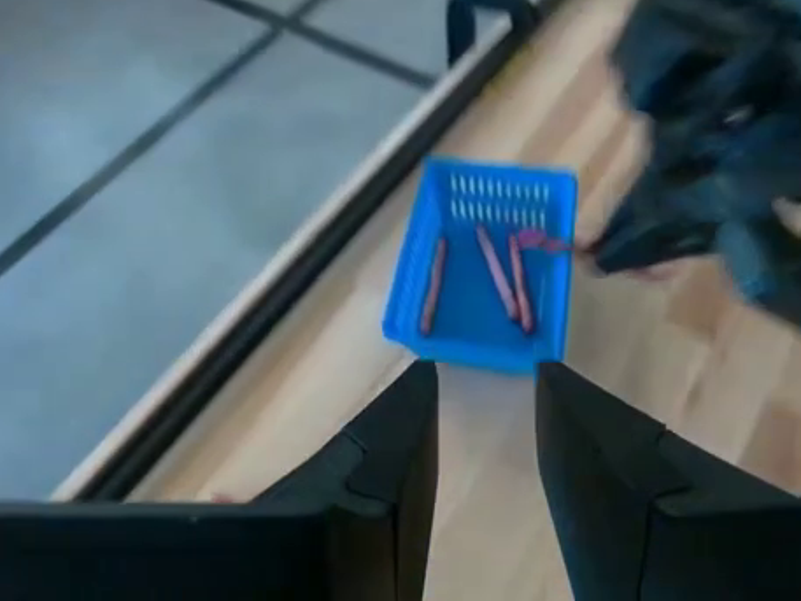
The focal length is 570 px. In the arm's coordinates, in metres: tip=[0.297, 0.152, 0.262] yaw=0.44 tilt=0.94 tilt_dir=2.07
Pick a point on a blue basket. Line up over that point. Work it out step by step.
Blue basket: at (510, 198)
Where the gripper would land: (496, 577)
Gap right in the picture ~ 0.026 m
Gap up in the picture ~ 0.259 m
Picture right, in the arm's axes = (cos(yaw), sin(yaw)) = (cos(0.44), sin(0.44)) = (0.905, 0.426)
Picture up, in the arm's axes = (-sin(yaw), cos(yaw)) = (-0.426, 0.905)
Move = gap right * picture right + gap up * picture up = 0.026 * (0.905, 0.426) + 0.259 * (-0.426, 0.905) = (-0.087, 0.245) m
Goal = tip + move = (0.297, 0.152) + (-0.087, 0.245) = (0.210, 0.397) m
Distance to move = sqrt((-0.087)**2 + 0.245**2) = 0.260 m
Lined up already (within 0.02 m)? 0.260 >= 0.02, so no
